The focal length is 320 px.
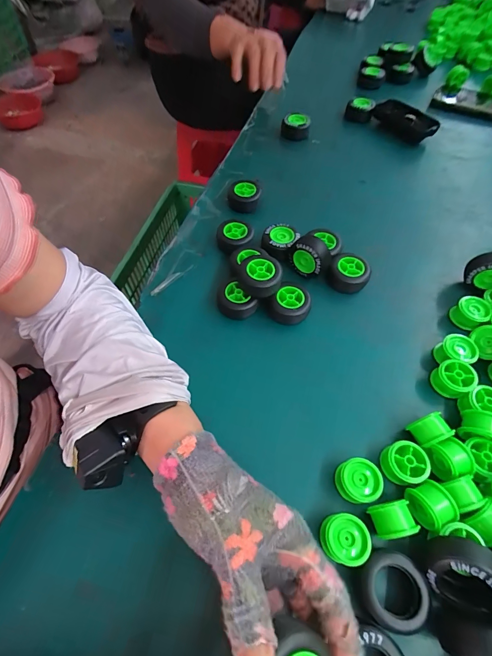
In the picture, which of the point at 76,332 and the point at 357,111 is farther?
the point at 357,111

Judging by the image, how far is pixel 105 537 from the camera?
250mm

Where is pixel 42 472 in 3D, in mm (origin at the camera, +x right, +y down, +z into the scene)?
(-184, 130, 271)

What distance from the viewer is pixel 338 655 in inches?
6.97

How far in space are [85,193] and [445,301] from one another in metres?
1.940

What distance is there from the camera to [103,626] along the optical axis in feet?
0.735

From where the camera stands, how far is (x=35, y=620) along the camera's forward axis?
0.221 meters

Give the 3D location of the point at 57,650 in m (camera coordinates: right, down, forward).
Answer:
(-0.138, 0.235, 0.215)

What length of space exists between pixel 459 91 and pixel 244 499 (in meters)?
0.873

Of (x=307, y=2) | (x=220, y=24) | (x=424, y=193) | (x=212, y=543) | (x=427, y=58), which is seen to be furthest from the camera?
(x=307, y=2)

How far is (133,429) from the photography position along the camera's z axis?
23.9cm

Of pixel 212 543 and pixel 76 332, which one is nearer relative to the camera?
pixel 212 543

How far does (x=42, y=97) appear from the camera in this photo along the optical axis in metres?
2.142

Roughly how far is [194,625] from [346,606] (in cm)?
12.0

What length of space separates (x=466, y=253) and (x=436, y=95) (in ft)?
1.440

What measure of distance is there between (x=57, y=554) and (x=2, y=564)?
0.141ft

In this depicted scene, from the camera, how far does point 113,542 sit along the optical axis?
9.82 inches

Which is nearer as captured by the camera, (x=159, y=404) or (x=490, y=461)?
(x=159, y=404)

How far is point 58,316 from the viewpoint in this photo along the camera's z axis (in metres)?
0.291

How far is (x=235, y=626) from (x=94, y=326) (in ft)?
0.785

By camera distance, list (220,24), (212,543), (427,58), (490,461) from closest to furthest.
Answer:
(212,543) < (490,461) < (220,24) < (427,58)

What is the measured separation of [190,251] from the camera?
42.7cm

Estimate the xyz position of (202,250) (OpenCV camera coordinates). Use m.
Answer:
(-0.061, -0.102, 0.427)
